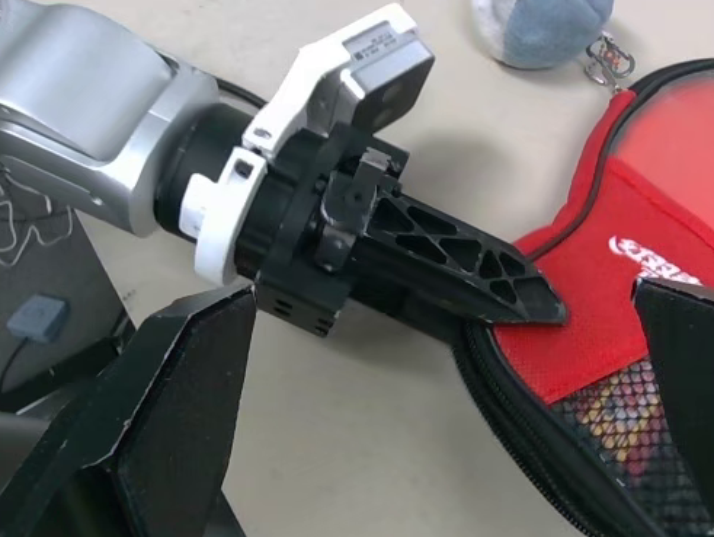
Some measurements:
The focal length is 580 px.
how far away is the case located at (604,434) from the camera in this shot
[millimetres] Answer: 177 mm
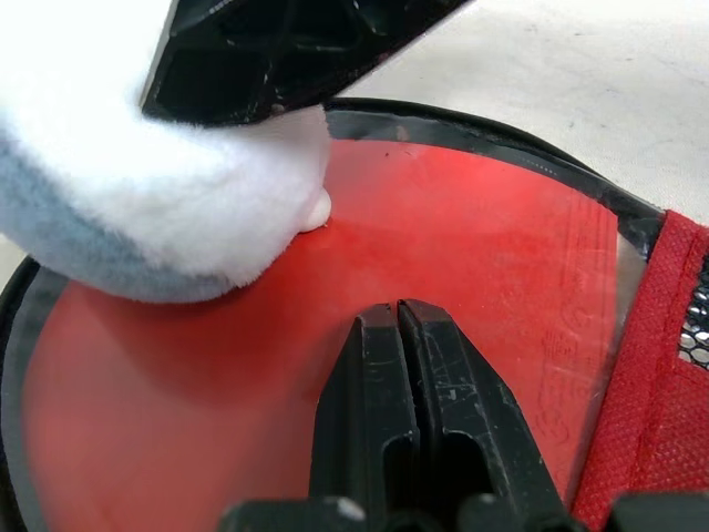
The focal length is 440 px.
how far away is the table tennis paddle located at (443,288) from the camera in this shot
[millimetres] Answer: 108 mm
